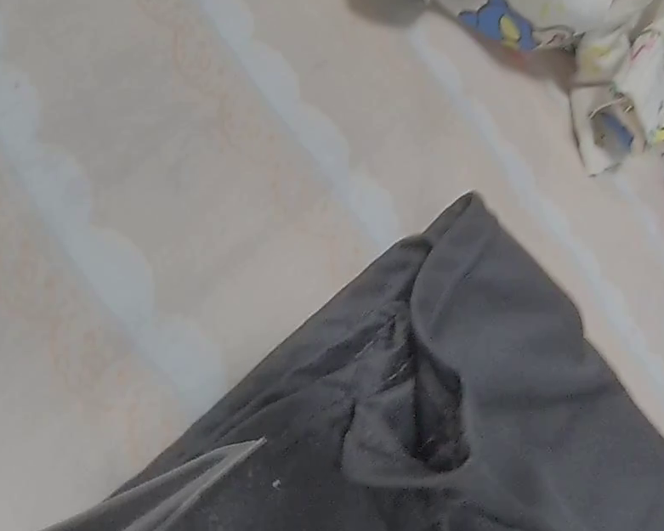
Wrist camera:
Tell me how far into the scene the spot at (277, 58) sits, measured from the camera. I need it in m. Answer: 0.153 m
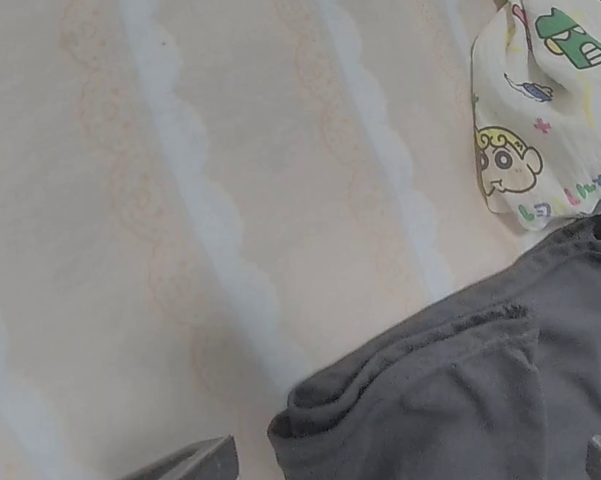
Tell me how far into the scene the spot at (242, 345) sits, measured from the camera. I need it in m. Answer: 0.126 m
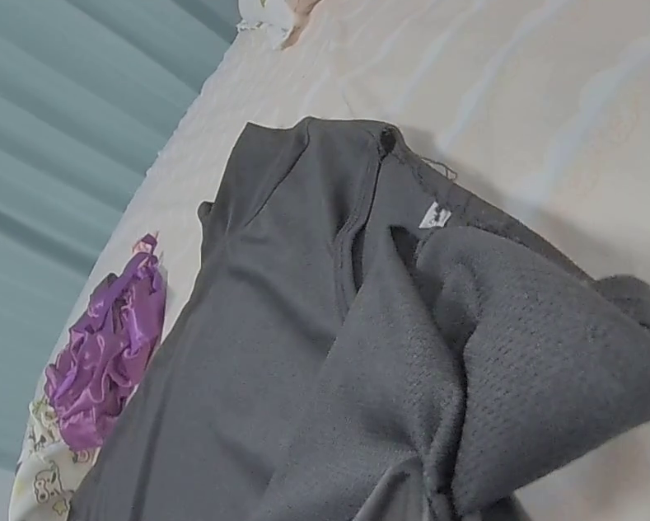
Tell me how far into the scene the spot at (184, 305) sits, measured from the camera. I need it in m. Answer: 0.415 m
